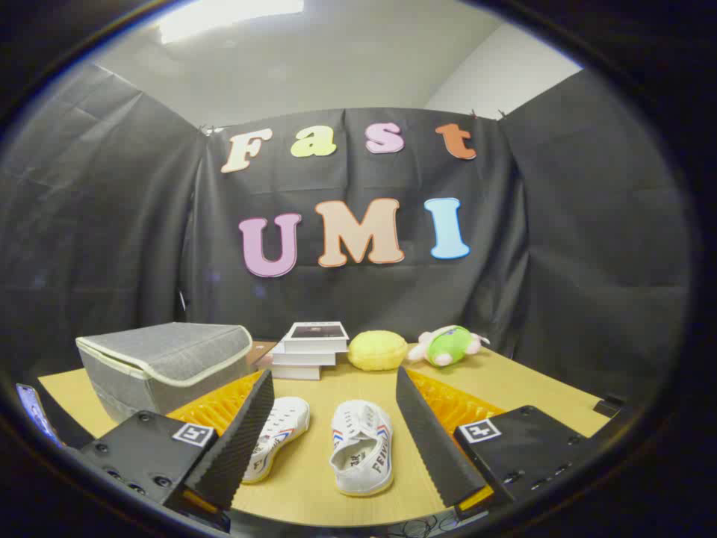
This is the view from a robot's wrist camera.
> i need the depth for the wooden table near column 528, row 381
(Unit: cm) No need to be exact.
About 45 cm.
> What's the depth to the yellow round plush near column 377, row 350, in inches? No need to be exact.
About 25 in.
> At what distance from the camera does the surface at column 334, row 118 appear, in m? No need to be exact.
About 1.20 m.
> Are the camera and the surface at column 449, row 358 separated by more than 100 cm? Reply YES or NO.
NO.
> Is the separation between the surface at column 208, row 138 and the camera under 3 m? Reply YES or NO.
YES.
